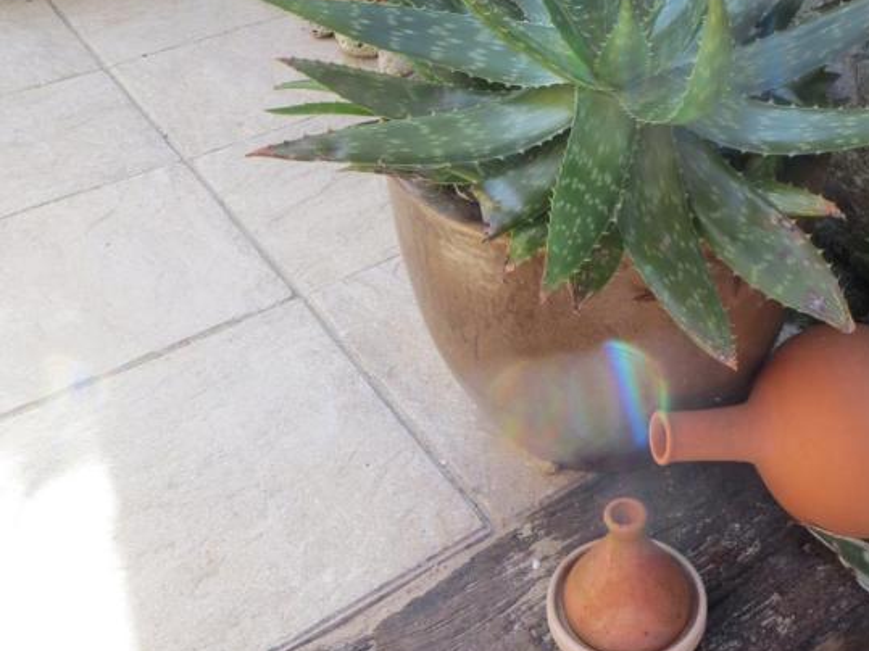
1. Calculate the distance from the terracotta planter pot seen at (563, 345) to the terracotta jug seen at (844, 432). I need it in m. Roughly is fine.
0.3 metres.
